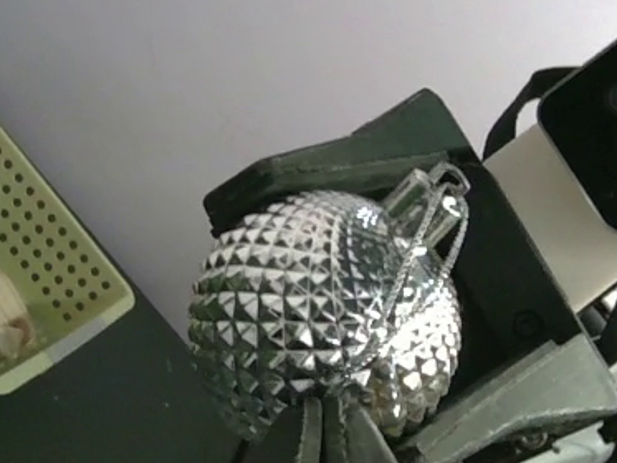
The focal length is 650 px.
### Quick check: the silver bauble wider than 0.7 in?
Yes.

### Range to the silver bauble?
4 in.

